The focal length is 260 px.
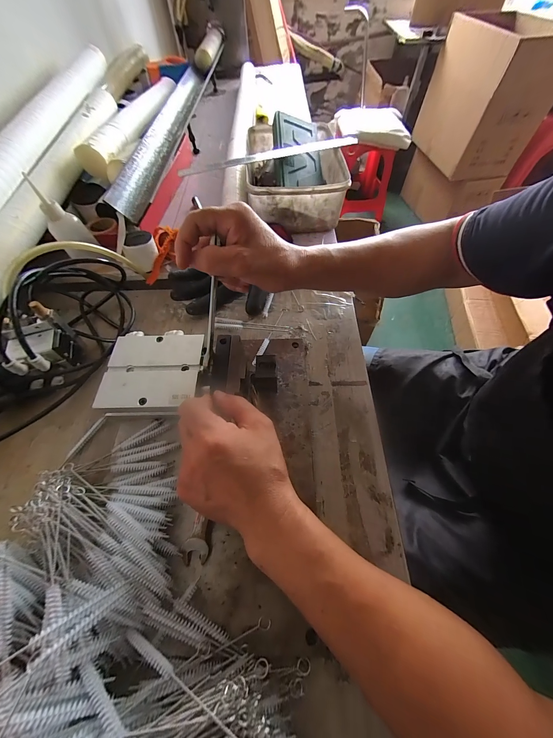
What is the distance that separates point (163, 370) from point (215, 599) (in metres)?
0.224

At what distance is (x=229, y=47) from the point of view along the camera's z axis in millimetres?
1050

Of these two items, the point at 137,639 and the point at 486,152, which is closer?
the point at 137,639

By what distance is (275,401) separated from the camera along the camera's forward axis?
1.032 feet

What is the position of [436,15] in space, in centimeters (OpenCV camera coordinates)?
(96.2, -212.2, 154.6)

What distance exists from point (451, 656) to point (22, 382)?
1.555 ft

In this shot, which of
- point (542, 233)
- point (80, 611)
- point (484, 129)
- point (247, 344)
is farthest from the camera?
point (484, 129)

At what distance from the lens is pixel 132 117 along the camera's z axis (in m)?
0.602

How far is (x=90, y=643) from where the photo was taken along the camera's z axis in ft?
0.594

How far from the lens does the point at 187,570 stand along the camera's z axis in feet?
0.774

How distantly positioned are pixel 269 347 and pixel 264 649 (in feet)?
0.963

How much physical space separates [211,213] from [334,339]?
0.221m

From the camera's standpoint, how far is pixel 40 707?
6.02 inches

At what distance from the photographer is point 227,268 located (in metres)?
0.255

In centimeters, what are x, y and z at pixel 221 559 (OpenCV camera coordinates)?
(-5.1, 17.5, 23.7)

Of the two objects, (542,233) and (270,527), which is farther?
(542,233)

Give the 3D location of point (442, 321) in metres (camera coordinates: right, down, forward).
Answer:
(0.840, -0.242, 1.300)

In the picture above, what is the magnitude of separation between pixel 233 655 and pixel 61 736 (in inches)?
4.13

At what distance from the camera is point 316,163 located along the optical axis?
1.625ft

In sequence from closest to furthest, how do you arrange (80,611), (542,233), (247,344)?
(80,611) → (542,233) → (247,344)

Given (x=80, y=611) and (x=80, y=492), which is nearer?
(x=80, y=611)

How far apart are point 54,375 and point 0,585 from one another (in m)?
0.212

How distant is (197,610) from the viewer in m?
0.212
